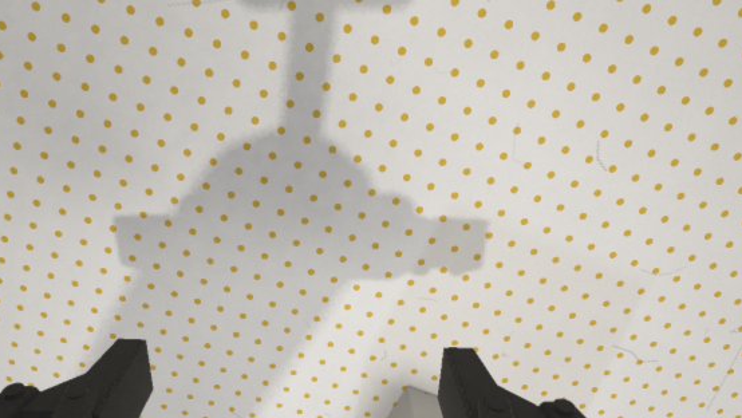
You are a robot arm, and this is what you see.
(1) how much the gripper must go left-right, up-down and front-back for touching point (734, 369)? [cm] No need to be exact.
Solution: 20 cm to the right, 5 cm down and 8 cm forward
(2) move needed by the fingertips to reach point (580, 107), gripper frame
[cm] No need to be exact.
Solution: 10 cm to the right, 6 cm up and 8 cm forward
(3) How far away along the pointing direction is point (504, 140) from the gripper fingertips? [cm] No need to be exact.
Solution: about 8 cm
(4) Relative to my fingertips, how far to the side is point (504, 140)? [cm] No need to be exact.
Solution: 8 cm to the right
